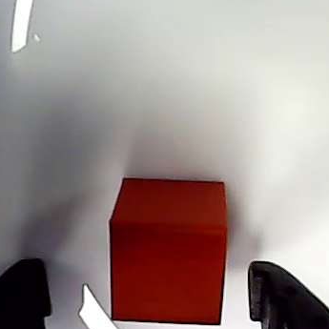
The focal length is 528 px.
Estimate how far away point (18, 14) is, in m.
0.093
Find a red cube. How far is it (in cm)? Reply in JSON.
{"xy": [170, 250], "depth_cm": 8.9}
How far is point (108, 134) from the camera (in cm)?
10.0
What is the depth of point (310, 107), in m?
0.098
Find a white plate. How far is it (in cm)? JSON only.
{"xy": [172, 89], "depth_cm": 9.7}
